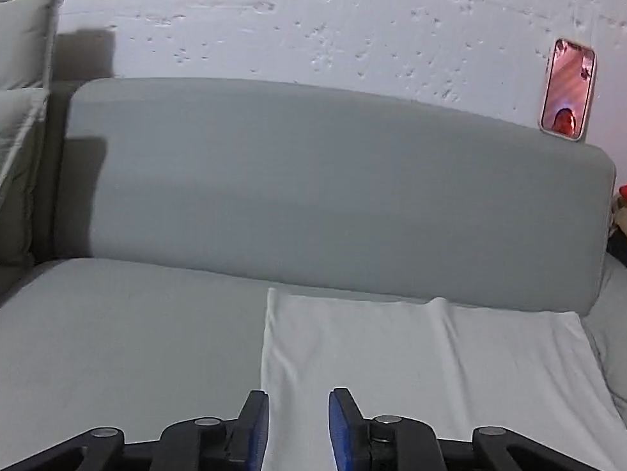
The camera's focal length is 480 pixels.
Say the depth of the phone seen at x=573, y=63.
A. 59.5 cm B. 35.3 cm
A.
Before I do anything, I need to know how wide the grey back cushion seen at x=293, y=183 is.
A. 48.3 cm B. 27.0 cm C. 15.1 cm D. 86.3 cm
B.
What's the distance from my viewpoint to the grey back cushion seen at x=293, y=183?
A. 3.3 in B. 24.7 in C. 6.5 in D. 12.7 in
B.
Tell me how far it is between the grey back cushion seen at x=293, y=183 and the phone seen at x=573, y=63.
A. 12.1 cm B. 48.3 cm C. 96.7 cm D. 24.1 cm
B.
